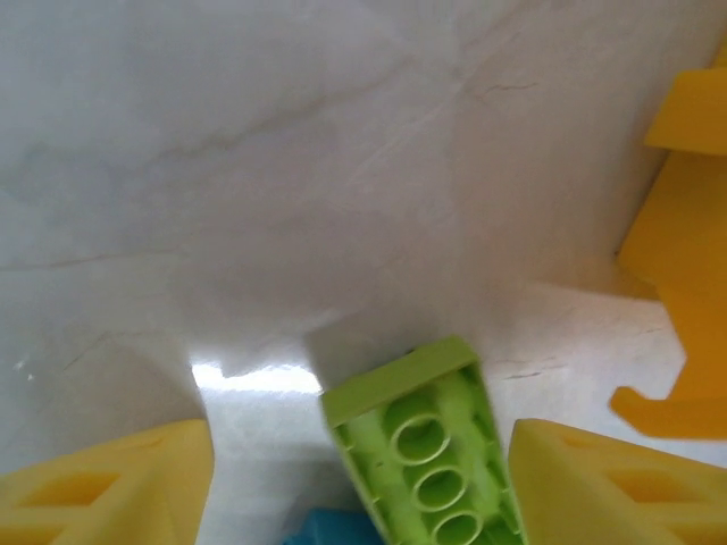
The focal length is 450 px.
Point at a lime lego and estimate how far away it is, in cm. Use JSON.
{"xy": [422, 437], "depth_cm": 9.4}
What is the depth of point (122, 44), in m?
0.065
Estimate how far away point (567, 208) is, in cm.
9.5
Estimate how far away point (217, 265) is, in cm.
8.1
